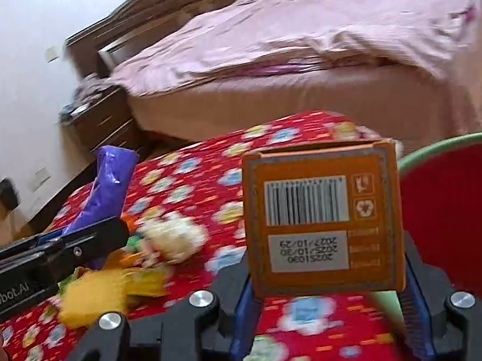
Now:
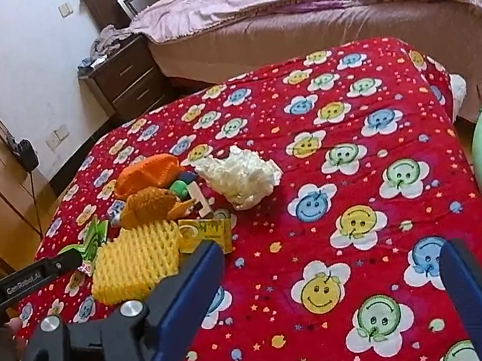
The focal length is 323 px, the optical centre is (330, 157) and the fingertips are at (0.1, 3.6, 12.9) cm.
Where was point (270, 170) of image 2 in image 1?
[195, 234]
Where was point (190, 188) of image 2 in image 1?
[142, 243]
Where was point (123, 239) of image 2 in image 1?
[87, 279]
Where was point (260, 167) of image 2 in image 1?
[187, 232]
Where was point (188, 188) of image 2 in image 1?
[140, 243]
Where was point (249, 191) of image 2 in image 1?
[178, 250]
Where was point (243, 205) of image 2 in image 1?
[174, 260]
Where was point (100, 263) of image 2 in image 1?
[69, 296]
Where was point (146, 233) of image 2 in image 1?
[104, 276]
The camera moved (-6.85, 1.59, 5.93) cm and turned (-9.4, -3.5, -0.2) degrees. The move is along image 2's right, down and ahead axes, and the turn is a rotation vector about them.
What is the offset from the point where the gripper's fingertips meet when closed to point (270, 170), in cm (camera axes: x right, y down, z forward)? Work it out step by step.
Same point in image 1: (195, 234)
Lens distortion: too large to triangulate
Estimated depth: about 24.7 cm
Right of the camera = (x - centre x) * depth / focal length = (270 - 330) * 24.7 / 323 = -4.6 cm
Down from the camera = (y - centre y) * depth / focal length = (170 - 157) * 24.7 / 323 = 1.0 cm
Offset = (right, down, depth) - fingertips = (-4.6, 1.0, 24.7) - (0.1, 3.6, 12.9) = (-4.7, -2.6, 11.8) cm
Between the fingers? no
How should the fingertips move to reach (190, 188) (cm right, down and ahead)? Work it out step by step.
Same point in image 1: (142, 243)
Lens distortion: too large to triangulate
Estimated depth: about 29.4 cm
Right of the camera: about -13.6 cm
Down from the camera: about 3.0 cm
Offset = (right, down, depth) - fingertips = (-13.6, 3.0, 29.4) - (0.1, 3.6, 12.9) = (-13.7, -0.6, 16.5) cm
Between the fingers? no
